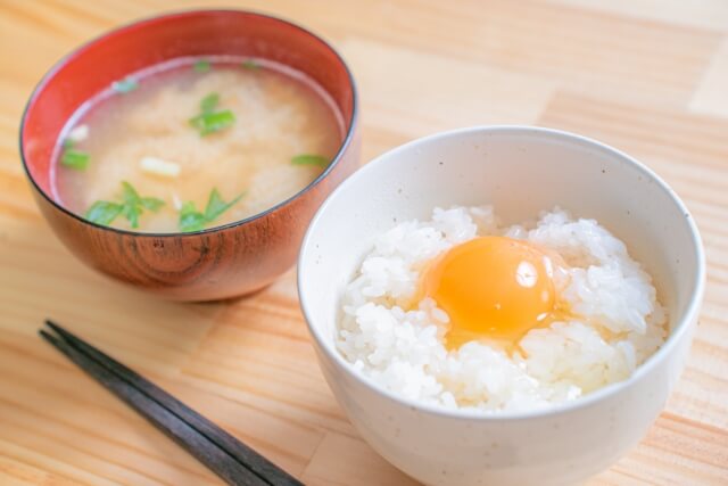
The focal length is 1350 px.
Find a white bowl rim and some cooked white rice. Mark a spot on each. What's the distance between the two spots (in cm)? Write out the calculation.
White bowl rim: at (543, 409), depth ≈ 35.3 cm
Cooked white rice: at (487, 365), depth ≈ 38.6 cm
Gap across the image ≈ 1.4 cm
Depth gap = 38.6 - 35.3 = 3.3 cm
Total distance = √(gap across the image² + depth gap²) = √(1.4² + 3.3²) = 3.6 cm
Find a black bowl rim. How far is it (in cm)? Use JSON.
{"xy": [207, 230], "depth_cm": 43.3}
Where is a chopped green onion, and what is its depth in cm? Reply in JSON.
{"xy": [123, 208], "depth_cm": 47.8}
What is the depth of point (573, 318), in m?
0.403
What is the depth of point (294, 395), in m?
0.449
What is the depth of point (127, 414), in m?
0.451
